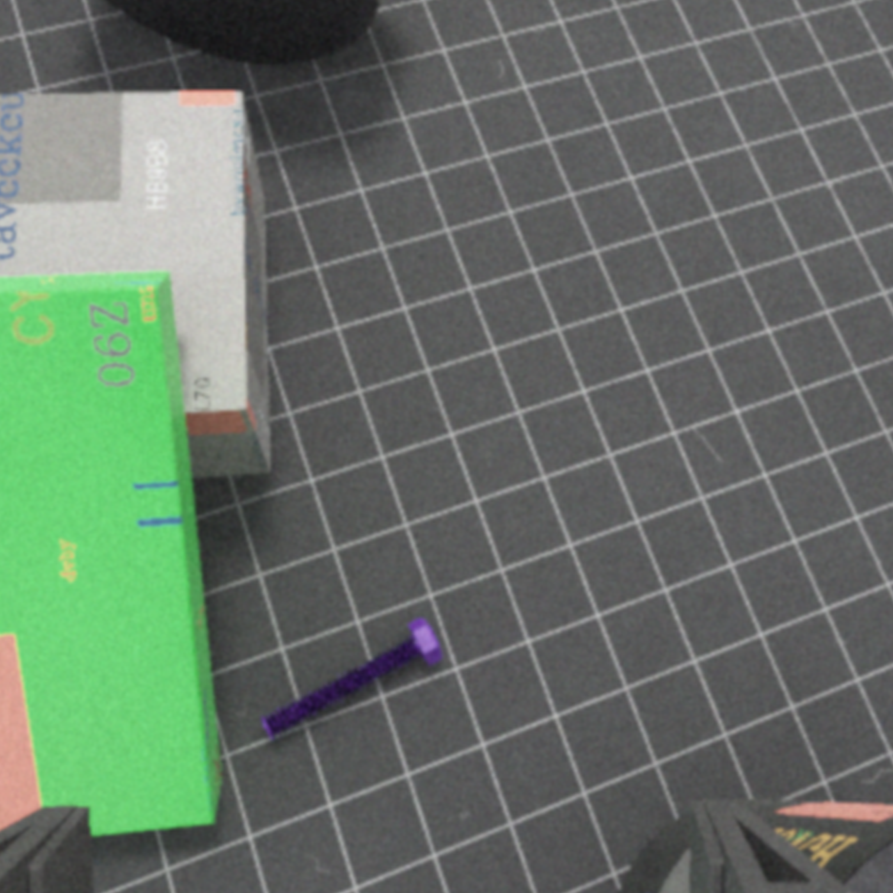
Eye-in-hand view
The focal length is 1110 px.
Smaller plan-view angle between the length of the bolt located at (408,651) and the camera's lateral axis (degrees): 28 degrees
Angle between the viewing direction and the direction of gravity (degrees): 17 degrees
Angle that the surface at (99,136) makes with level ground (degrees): 0 degrees
